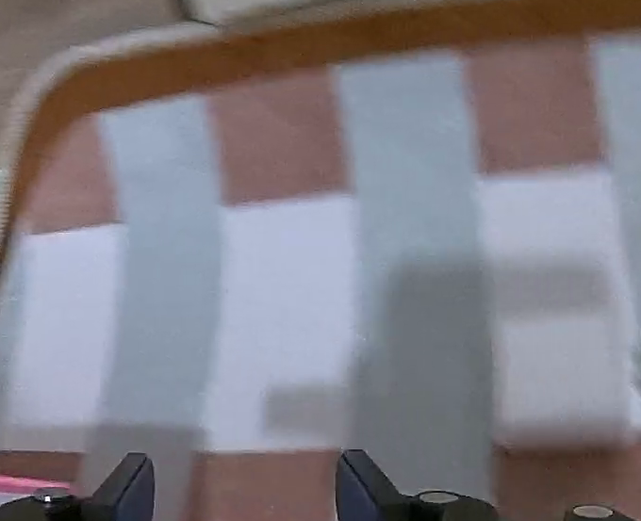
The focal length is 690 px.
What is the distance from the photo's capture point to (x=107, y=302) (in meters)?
0.378

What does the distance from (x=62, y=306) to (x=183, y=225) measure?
8.6 cm

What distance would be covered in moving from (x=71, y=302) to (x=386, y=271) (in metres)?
0.180

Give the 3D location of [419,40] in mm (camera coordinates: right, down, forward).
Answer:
(50, -107, 332)

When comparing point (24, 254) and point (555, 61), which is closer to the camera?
point (555, 61)

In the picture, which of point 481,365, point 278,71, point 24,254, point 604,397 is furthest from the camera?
point 24,254

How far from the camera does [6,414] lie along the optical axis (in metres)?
0.361

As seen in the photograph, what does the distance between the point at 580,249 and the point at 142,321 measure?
0.744 feet

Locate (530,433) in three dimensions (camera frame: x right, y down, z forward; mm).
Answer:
(85, 67, 267)

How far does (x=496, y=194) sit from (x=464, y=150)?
2.7cm

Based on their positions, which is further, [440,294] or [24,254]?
[24,254]

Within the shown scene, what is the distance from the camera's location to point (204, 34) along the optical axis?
0.336 m

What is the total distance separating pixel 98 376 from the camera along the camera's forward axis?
1.172 feet

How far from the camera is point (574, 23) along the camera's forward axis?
1.045 ft

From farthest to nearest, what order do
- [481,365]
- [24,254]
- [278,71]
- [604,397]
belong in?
[24,254]
[278,71]
[481,365]
[604,397]

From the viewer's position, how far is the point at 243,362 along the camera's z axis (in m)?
0.337

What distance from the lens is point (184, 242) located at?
378mm

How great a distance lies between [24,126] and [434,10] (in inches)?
9.42

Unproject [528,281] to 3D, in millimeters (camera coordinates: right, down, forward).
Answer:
(97, 9, 319)

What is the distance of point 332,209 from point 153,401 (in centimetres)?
13.3

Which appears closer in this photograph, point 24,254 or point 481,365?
point 481,365

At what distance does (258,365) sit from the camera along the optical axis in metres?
0.334

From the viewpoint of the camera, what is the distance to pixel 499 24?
1.057 feet
